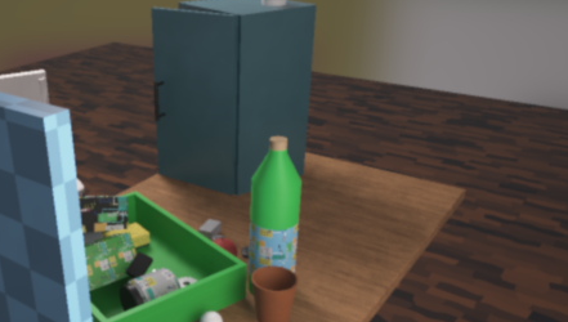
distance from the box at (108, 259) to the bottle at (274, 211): 33.2 cm
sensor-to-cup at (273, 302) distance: 101.5 cm
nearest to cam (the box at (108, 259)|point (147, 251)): the box at (108, 259)
